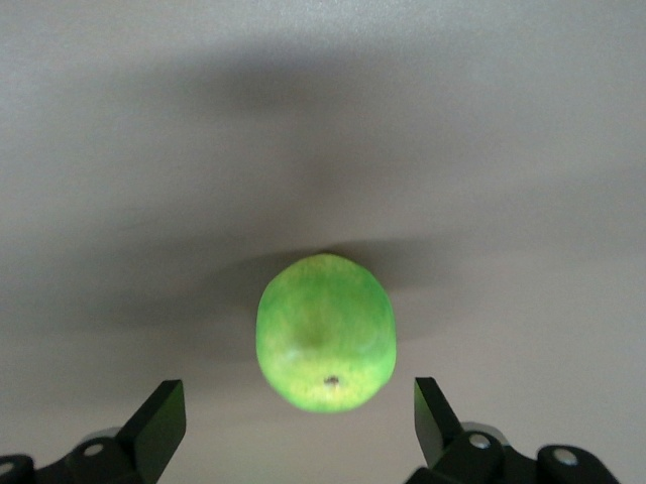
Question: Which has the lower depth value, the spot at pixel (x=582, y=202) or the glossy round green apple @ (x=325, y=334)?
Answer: glossy round green apple @ (x=325, y=334)

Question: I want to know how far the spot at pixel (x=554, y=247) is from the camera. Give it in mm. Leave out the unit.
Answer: 237

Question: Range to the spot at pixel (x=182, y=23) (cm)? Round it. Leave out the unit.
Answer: 18

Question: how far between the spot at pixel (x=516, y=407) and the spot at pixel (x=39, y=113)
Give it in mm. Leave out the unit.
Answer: 371

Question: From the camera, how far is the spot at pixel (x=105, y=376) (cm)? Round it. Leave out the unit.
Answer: 29

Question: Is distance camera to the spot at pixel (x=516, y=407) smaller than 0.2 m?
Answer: No

